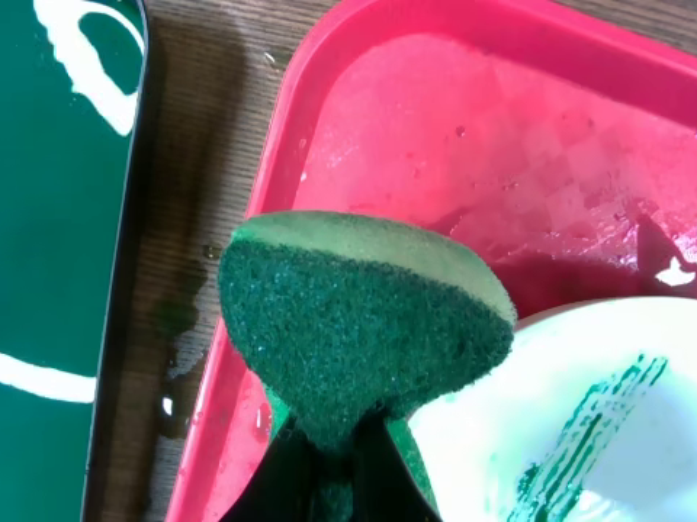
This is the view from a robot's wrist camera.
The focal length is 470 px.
Input: Estimate the camera's range to the held plate located at x=626, y=422.
(A) 35.8 centimetres (B) 18.9 centimetres
Output: B
Input: how much further is pixel x=124, y=457 than pixel x=340, y=500 from the cam
(A) 5.2 centimetres (B) 2.6 centimetres (C) 10.2 centimetres (D) 20.2 centimetres
Output: C
Input: Can you measure pixel x=111, y=244 to the green sponge located at x=357, y=311?
(A) 5.8 centimetres (B) 11.9 centimetres
Output: B
